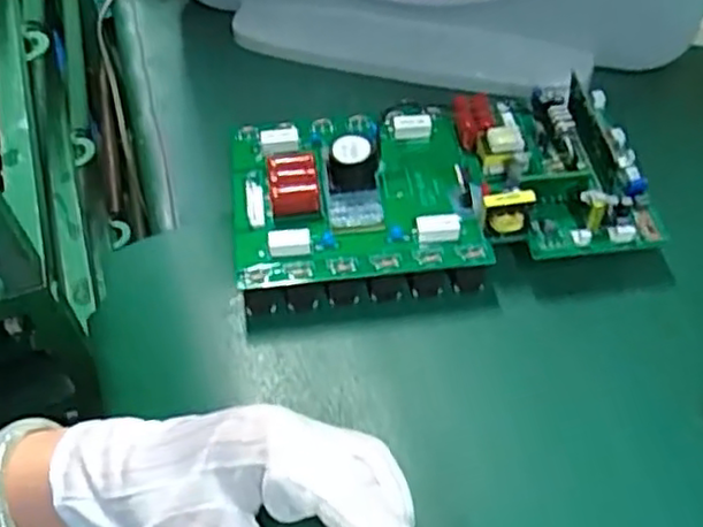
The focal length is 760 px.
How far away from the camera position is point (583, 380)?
1.265ft

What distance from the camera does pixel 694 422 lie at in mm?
366

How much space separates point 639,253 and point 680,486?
0.431ft

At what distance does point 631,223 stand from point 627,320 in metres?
0.05

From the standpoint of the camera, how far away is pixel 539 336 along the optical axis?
0.41m

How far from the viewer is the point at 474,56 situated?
540 millimetres

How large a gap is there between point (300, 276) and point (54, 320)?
0.531ft

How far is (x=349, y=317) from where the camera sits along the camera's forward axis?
41.8cm

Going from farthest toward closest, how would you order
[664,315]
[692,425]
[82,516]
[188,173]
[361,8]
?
[361,8] → [188,173] → [664,315] → [692,425] → [82,516]

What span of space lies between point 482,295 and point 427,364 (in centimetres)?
5.3

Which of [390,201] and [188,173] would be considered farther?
[188,173]

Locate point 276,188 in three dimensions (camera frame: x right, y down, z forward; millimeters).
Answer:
(-41, -41, 416)

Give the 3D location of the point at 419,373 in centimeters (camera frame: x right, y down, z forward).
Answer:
(3.5, 5.7, 39.9)

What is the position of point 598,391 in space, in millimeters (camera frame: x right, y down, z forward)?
(121, 63, 381)

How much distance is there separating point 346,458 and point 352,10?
352mm

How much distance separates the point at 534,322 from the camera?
1.350ft

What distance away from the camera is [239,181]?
43.7 centimetres

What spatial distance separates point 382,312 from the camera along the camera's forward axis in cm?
42.0

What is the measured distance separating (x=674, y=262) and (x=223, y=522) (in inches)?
11.16

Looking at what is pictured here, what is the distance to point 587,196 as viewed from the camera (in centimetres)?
40.3

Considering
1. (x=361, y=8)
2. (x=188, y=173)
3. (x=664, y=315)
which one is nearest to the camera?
(x=664, y=315)

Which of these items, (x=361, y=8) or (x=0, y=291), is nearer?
(x=0, y=291)

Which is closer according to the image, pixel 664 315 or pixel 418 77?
pixel 664 315
